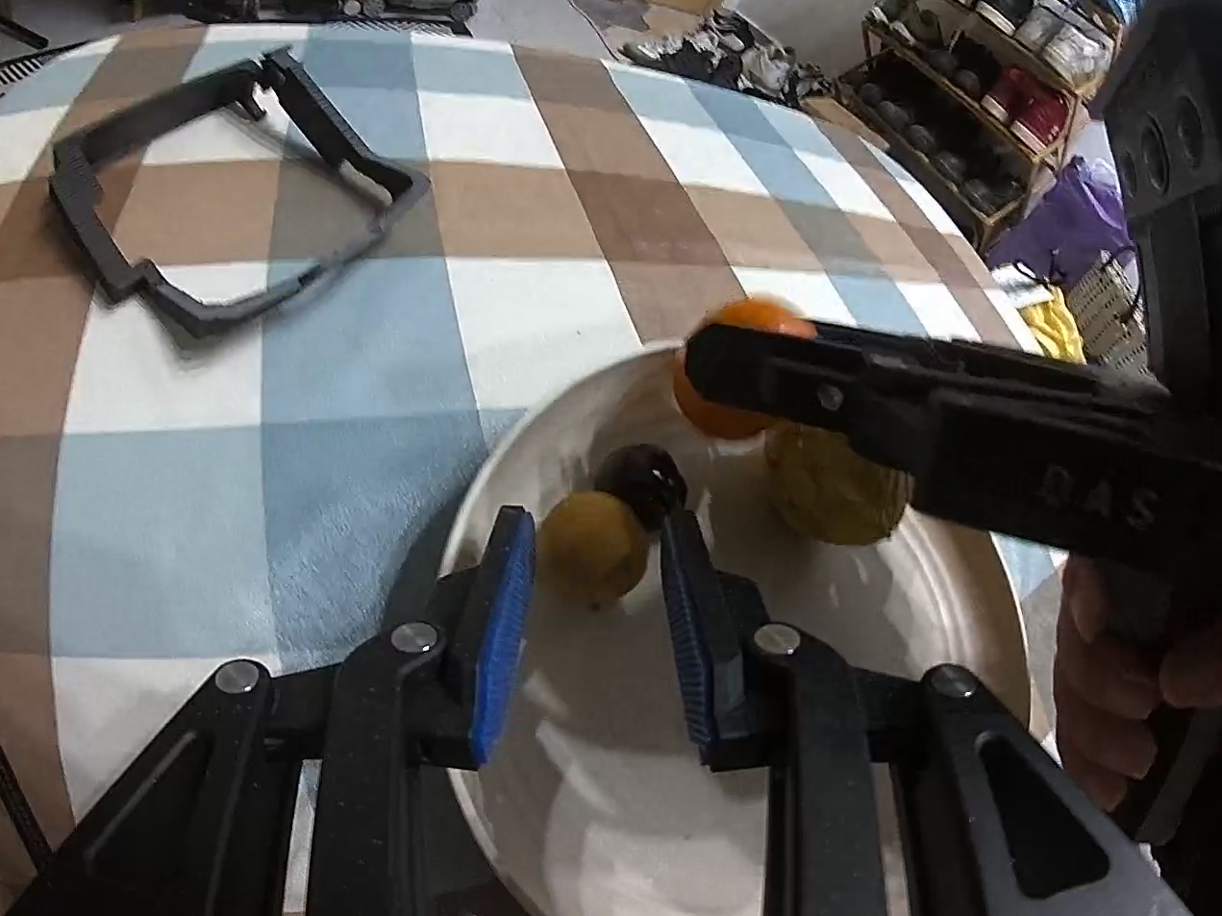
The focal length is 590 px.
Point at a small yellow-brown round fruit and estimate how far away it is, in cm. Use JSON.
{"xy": [591, 548], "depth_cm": 13.2}
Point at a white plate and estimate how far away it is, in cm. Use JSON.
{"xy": [634, 852], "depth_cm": 10.7}
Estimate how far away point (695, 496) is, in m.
0.176
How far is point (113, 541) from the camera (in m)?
0.109
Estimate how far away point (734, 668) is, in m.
0.070
